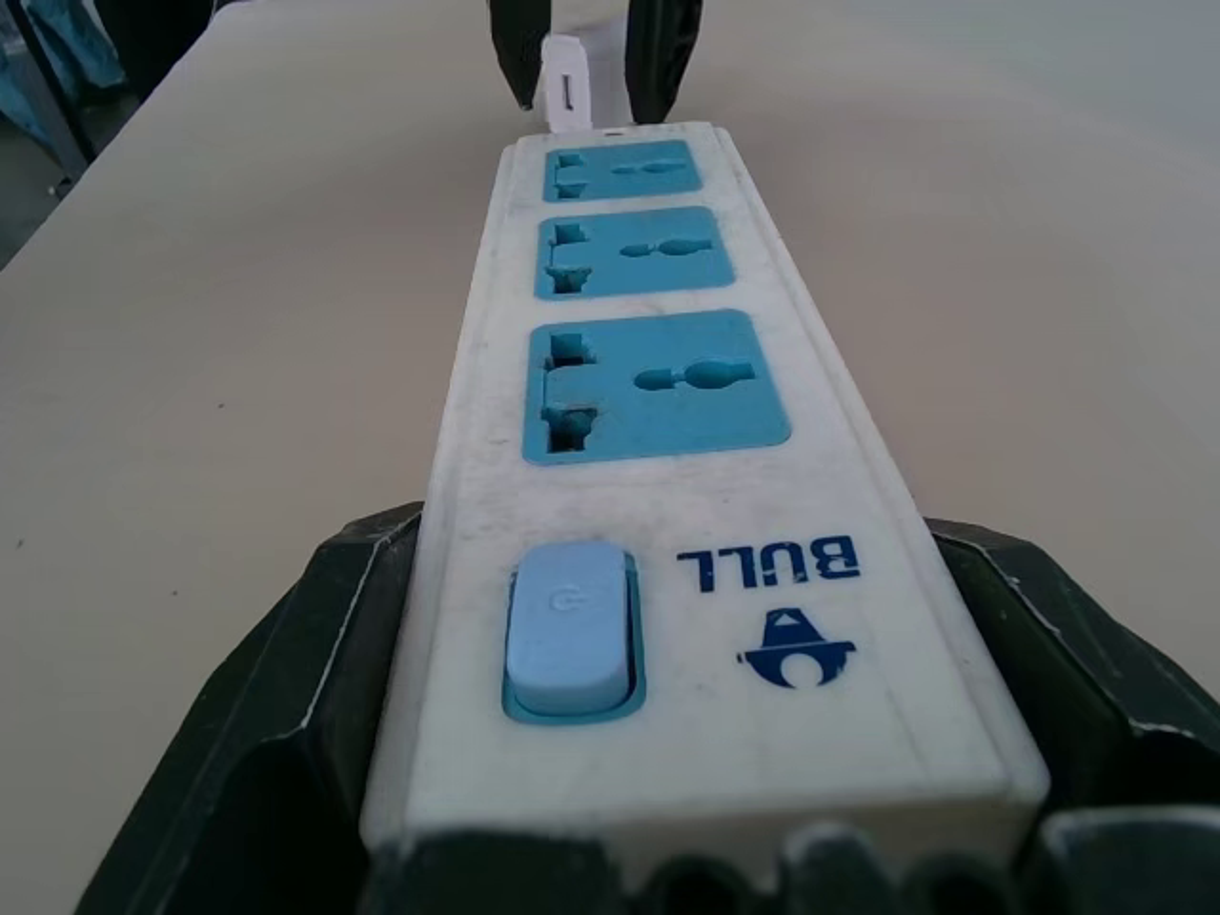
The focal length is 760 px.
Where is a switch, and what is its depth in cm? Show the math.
Position in the image: (569, 614)
Edge pixels: (568, 544), (568, 715)
Apparent size = 715 - 544 = 171 px
Physical size: about 1.6 cm
Depth = focal length * physical size / apparent size = 760 * 1.6 / 171 = 7.1 cm
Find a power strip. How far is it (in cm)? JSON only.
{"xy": [692, 637], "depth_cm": 6.8}
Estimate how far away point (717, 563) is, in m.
0.07
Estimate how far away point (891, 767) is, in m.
0.06
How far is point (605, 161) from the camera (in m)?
0.16
